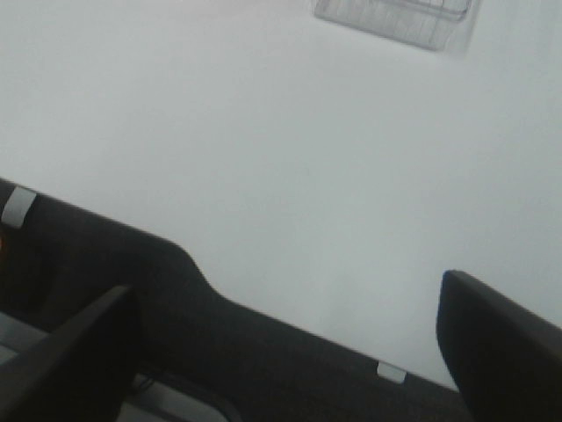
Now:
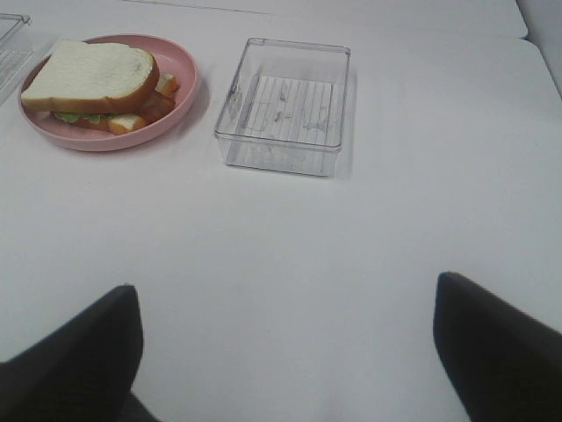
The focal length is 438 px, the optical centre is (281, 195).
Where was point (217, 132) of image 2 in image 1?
out of view
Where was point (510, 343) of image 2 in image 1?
on the gripper
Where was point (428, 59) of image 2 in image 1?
out of view
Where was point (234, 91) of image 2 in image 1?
out of view
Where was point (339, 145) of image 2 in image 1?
[463, 12]
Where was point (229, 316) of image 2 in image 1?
[291, 197]
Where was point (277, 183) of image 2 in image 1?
[372, 49]
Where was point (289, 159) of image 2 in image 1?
[393, 20]
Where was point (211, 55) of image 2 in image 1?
out of view
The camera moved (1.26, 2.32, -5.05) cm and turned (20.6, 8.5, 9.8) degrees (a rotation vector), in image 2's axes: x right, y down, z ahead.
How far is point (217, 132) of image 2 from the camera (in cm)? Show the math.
In image 1: out of view, so can't triangulate
Depth by eye ~ 45.0 cm
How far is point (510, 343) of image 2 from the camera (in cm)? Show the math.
In image 1: it moves with the camera, so can't triangulate
Depth by eye ~ 8.6 cm
